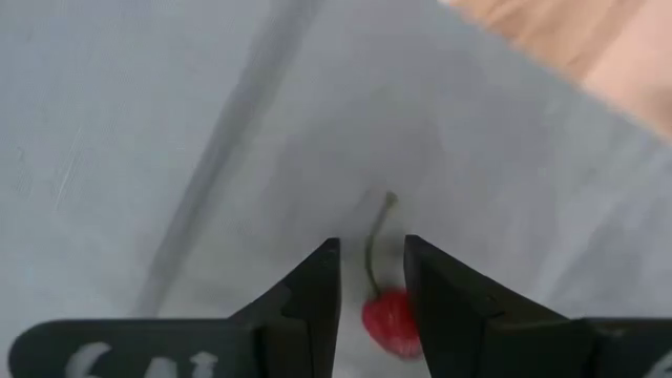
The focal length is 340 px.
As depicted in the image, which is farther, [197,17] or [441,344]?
[197,17]

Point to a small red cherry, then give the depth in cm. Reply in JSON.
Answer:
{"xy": [391, 324], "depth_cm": 11.5}

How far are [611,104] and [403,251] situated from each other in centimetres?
8.3

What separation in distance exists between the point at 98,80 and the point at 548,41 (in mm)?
140

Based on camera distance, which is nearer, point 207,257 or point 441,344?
point 441,344

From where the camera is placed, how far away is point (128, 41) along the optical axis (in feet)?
0.331

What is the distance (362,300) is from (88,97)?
112mm

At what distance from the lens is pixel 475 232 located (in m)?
0.118

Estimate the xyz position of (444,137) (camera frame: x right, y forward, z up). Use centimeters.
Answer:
(3.4, 11.0, 1.8)

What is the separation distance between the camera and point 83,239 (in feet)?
0.378

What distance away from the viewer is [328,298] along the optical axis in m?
0.075

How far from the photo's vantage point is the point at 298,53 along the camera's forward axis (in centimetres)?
10.3

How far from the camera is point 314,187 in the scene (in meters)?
0.114

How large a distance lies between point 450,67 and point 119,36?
0.331 feet

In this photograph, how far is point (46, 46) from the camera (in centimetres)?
10.1

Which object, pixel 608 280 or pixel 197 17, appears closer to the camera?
pixel 197 17

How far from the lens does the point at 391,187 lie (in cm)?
11.4

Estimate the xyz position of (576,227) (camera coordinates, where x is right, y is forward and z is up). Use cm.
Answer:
(8.3, 11.8, -1.2)
